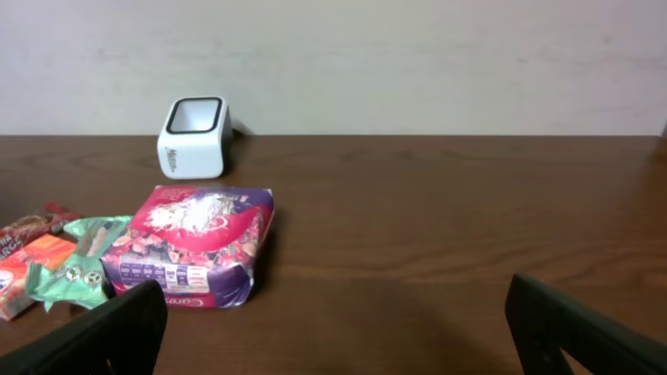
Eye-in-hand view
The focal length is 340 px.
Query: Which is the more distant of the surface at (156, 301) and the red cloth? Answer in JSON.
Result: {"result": null}
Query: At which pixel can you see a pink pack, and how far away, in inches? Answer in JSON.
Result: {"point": [193, 245], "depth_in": 10.9}
